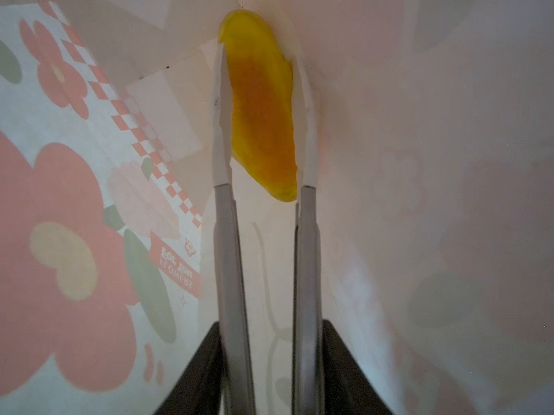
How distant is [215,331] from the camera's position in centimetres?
8.6

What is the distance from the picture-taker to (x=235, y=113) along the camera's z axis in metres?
0.14

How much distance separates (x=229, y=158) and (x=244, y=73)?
0.06 metres

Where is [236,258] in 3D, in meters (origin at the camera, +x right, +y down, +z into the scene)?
(-0.015, 0.018, 0.087)

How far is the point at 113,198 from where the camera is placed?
7.52 inches

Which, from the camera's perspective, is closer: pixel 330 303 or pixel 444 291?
pixel 444 291

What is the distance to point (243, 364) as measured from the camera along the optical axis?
0.255ft

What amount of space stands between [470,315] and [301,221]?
78 mm

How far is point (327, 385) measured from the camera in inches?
2.50

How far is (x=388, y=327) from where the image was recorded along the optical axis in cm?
13.8

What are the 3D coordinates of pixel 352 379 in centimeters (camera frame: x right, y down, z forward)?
(2.1, 4.4, 6.6)

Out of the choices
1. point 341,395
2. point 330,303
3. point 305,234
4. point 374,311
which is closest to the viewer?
point 341,395

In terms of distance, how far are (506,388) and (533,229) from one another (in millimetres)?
55

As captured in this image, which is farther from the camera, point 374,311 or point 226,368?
point 374,311

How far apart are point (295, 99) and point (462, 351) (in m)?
0.14

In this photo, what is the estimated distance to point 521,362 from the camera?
0.09m

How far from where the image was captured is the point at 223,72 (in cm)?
11.8
